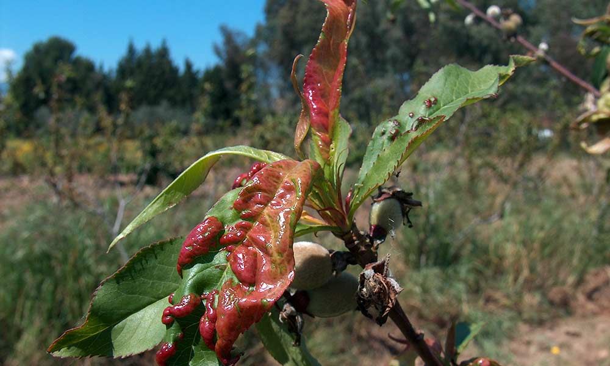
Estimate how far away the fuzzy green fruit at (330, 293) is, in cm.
18.5
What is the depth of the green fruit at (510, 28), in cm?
54.3
